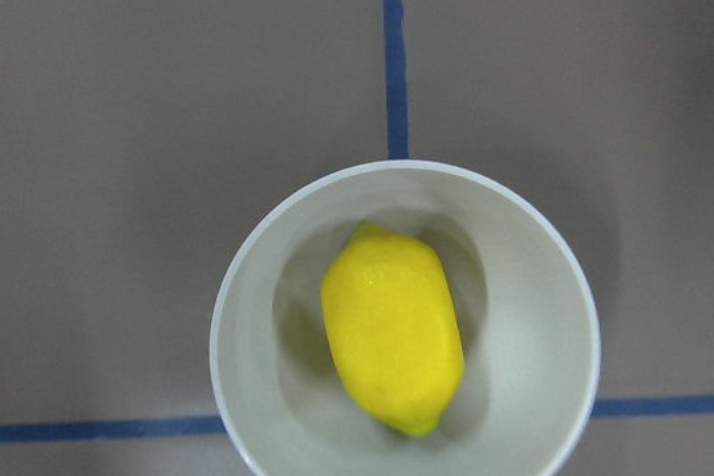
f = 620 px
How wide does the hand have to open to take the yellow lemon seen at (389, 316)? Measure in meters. 0.059 meters.
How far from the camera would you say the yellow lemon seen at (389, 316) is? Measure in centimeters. 27.2 centimeters.
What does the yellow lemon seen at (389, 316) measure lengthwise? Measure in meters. 0.103 meters.
